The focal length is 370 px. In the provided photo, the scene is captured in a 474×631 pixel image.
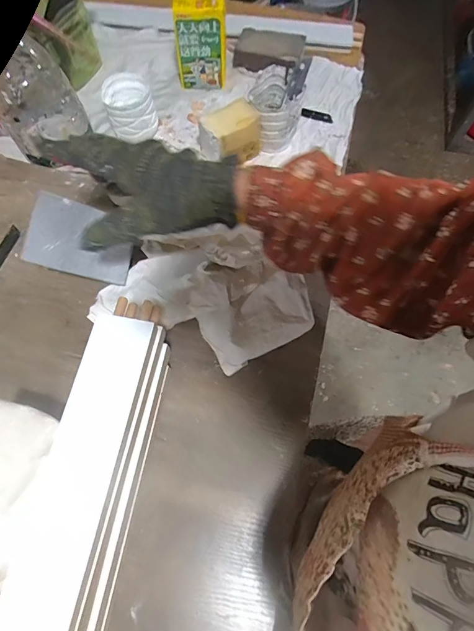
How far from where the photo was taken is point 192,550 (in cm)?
32.6

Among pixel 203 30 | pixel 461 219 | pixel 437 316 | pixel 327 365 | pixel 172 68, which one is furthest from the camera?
pixel 327 365

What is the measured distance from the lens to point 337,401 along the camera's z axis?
1256 mm

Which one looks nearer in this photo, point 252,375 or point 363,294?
point 363,294

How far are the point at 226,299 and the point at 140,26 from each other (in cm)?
50.0

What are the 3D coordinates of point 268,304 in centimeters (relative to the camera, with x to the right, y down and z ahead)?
(3.3, -1.1, 38.6)

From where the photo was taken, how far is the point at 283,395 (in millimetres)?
373

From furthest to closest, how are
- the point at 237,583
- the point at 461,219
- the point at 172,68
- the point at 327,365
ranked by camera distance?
the point at 327,365, the point at 172,68, the point at 237,583, the point at 461,219

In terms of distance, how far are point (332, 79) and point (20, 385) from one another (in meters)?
0.578

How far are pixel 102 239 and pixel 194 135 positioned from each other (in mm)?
293

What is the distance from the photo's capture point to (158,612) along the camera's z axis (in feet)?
1.022

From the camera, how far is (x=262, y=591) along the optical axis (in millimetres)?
313

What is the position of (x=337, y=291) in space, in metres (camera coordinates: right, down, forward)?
(0.087, -0.021, 0.321)

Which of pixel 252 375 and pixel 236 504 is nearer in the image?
pixel 236 504

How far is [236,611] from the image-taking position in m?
0.310

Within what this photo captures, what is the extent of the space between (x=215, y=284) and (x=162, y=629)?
0.297 m

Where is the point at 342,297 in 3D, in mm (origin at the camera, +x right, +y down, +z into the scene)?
(92, -15, 325)

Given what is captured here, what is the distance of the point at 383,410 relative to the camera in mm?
1233

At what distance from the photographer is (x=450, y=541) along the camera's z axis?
177 mm

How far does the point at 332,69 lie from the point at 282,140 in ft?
0.611

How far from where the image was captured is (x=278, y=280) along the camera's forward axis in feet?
1.278

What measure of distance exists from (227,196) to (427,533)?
0.245m

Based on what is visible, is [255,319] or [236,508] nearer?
[236,508]
